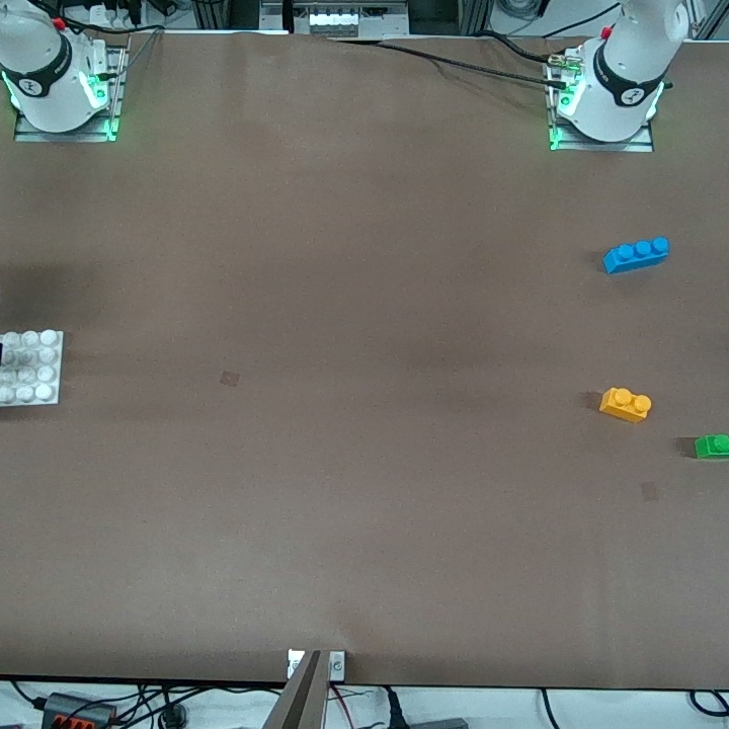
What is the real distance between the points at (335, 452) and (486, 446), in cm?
24.5
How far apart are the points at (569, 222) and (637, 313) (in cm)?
20.4
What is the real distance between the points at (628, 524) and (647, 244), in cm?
47.0
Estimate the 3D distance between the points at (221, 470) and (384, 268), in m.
0.450
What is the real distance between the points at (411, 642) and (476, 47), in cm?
112.8
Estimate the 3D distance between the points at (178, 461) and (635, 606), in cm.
73.5
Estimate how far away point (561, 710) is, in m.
0.952
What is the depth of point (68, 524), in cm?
103.0
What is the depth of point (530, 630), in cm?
98.1
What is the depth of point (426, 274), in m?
1.174
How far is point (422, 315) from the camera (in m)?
1.148
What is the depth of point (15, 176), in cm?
123.8
